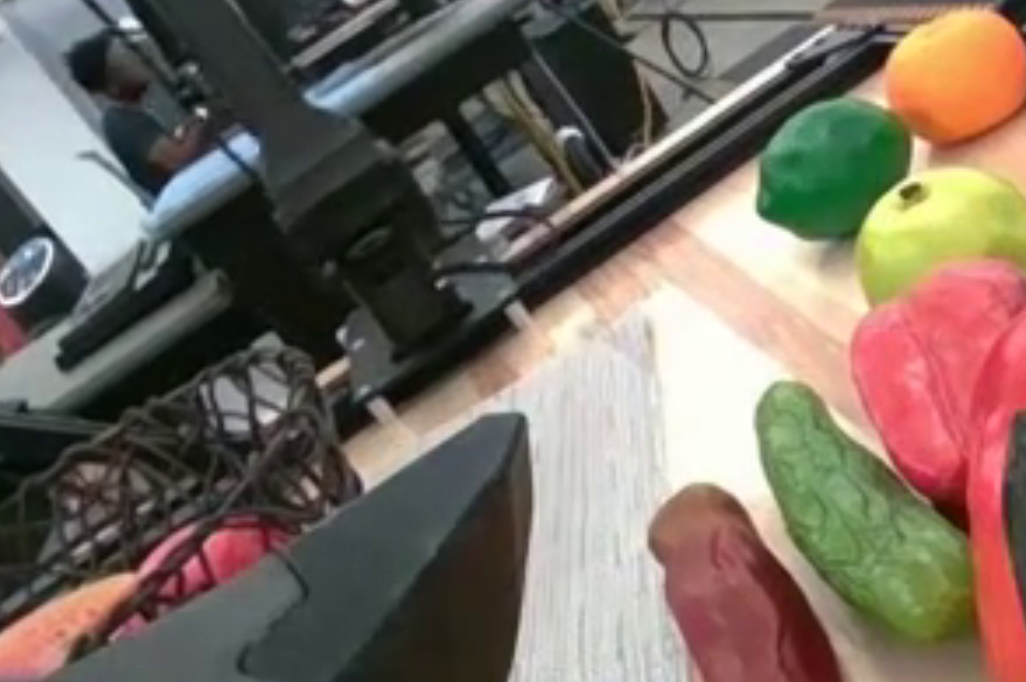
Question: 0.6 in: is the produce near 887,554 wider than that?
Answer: Yes

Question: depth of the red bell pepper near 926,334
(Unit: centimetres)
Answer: 35.6 cm

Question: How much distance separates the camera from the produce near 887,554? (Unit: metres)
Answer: 0.313 m

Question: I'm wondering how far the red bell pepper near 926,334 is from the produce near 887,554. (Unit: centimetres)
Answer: 7.5 cm

